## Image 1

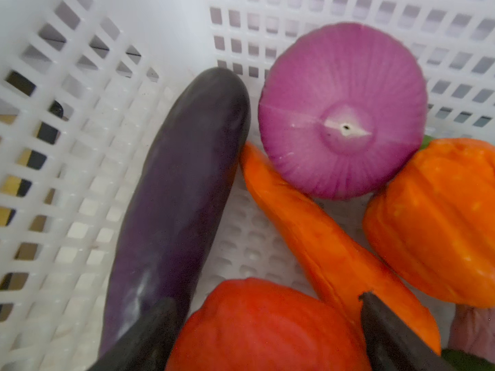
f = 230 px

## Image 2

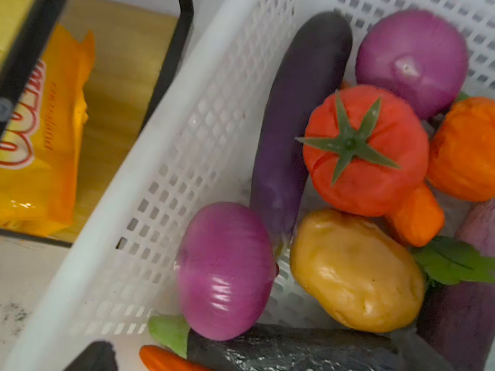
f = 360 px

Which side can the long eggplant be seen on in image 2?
right

